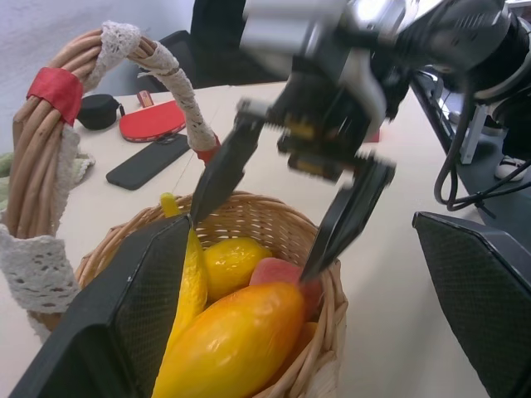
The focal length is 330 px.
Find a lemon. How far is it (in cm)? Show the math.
Position in the image: (231, 260)
Edges: (207, 276), (266, 248)
Apparent size = sqrt((266 - 207)^2 + (276 - 248)^2) = 65 px
Physical size ≈ 5.6 cm
Distance = focal length * physical size / apparent size = 330 * 5.6 / 65 = 28.4 cm
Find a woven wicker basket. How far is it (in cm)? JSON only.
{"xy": [262, 219], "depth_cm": 30.8}
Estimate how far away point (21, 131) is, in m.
0.11
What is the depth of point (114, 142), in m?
0.68
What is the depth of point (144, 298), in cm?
6.8
